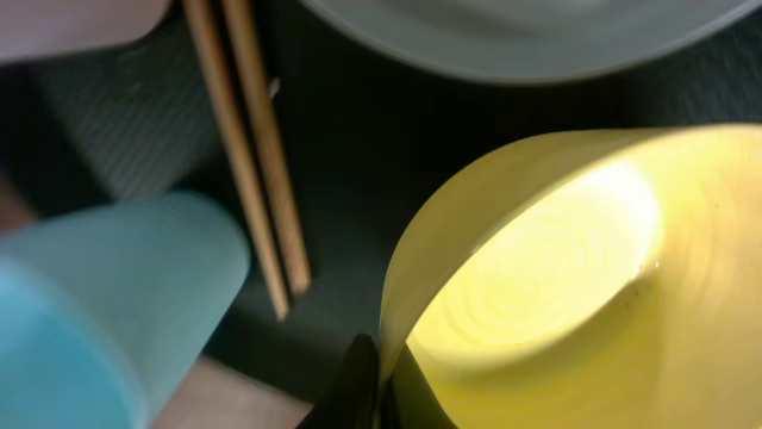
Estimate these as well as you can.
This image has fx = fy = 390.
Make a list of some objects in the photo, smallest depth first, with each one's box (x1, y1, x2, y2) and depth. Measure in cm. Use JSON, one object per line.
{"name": "light blue cup", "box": [0, 193, 249, 429], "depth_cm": 10.1}
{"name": "gray plate", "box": [304, 0, 762, 83], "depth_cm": 12.4}
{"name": "wooden chopstick", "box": [223, 0, 311, 293], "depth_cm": 14.3}
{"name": "wooden chopstick", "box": [183, 0, 289, 321], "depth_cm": 14.3}

